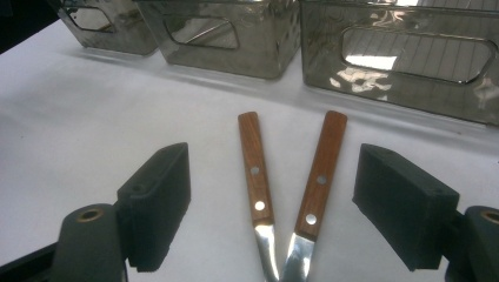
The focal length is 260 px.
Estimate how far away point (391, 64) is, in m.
0.224
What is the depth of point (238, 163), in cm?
19.6
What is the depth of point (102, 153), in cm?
23.4
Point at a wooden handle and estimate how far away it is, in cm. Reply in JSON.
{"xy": [311, 215], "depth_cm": 14.8}
